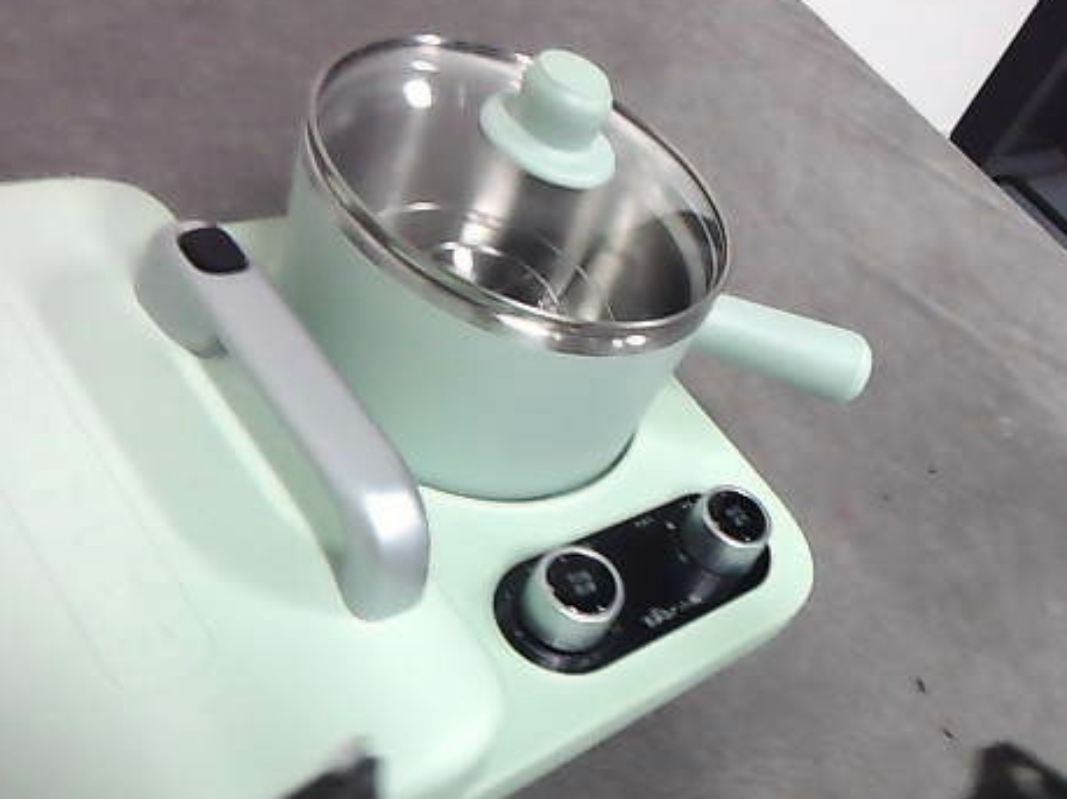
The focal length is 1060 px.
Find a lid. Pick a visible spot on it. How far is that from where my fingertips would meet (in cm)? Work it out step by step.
Where the fingertips would meet: pixel (690, 781), depth ≈ 12.3 cm
Lid: pixel (485, 171), depth ≈ 37.3 cm
Ahead = object depth - fingertip depth = 37.3 - 12.3 = 25.0 cm
Right of the fingertips ≈ -7.0 cm
Down from the fingertips ≈ -15.5 cm
Distance = √(ahead² + right² + down²) = √(25.0² + (-7.0)² + (-15.5)²) = 30.2 cm
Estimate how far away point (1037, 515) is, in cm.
65.4
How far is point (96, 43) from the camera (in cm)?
54.5
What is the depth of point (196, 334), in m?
0.328
